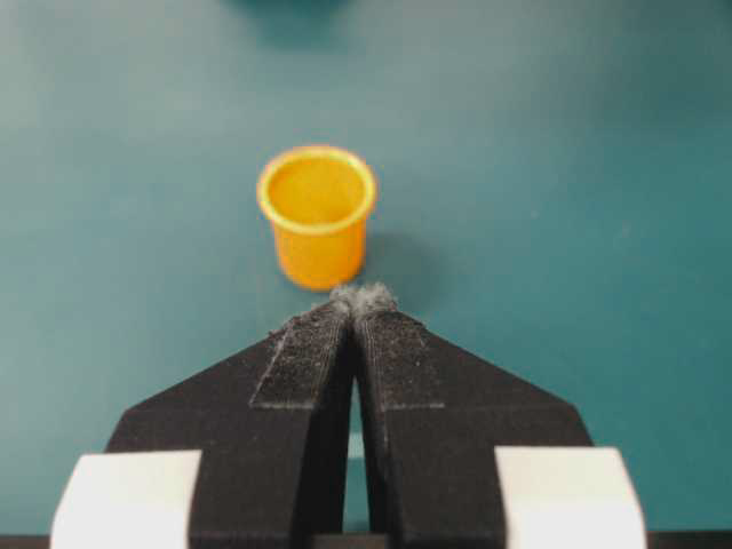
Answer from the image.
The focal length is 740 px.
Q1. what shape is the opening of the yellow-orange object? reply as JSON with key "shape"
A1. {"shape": "round"}

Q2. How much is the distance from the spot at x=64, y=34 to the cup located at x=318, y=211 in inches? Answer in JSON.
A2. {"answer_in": 10.2}

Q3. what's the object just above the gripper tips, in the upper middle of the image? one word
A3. cup

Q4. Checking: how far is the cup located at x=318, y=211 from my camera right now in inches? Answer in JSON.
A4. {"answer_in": 16.9}

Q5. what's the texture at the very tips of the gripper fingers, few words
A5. rough, frayed and fuzzy

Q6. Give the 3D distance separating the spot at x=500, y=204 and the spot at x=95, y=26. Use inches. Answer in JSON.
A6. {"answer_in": 12.8}

